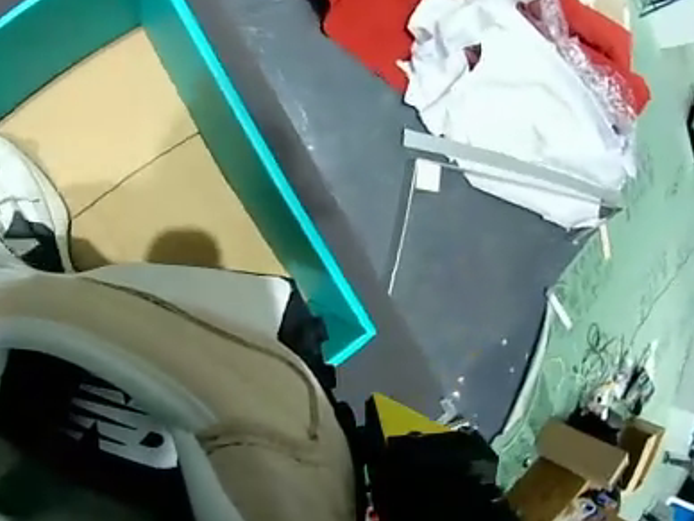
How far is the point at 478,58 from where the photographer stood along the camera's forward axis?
1346 mm

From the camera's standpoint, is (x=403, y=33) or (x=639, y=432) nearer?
(x=403, y=33)

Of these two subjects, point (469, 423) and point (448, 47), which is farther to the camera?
point (469, 423)

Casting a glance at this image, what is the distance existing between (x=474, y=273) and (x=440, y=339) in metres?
0.305

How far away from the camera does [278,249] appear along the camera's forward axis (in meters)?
0.358

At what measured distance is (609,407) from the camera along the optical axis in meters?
2.179

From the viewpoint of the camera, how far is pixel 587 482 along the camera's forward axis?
1576 millimetres

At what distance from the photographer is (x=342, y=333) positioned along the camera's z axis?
30.0cm

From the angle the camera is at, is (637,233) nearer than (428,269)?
No

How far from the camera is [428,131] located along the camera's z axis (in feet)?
4.388

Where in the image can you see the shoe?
[117,387]

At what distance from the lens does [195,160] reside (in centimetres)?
34.3

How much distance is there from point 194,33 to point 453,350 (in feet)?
4.919

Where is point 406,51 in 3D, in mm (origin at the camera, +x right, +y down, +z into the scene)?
(232, -790, 1270)

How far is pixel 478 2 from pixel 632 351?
8.958ft

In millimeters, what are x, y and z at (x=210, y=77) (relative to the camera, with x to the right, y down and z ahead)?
(-93, -126, 228)

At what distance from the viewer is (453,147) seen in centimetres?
137.7

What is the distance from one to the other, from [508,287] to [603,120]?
1.080 m
